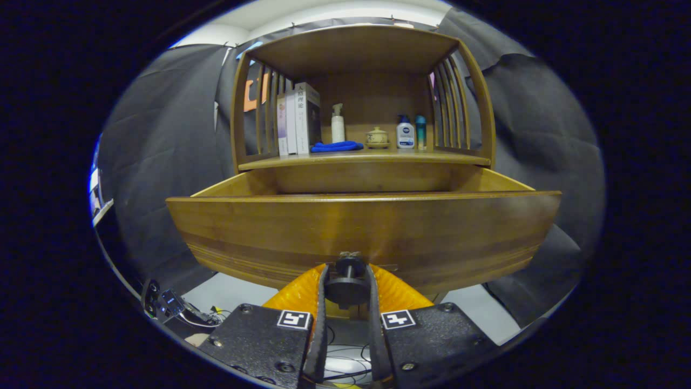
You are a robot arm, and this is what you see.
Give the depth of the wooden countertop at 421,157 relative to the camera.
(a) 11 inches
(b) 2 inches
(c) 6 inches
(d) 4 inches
a

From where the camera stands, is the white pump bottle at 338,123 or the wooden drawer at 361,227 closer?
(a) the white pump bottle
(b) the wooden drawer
b

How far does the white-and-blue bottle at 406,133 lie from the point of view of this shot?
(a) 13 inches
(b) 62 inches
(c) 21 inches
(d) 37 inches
c

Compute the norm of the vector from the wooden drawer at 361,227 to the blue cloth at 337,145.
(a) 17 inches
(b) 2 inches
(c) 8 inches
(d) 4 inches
a

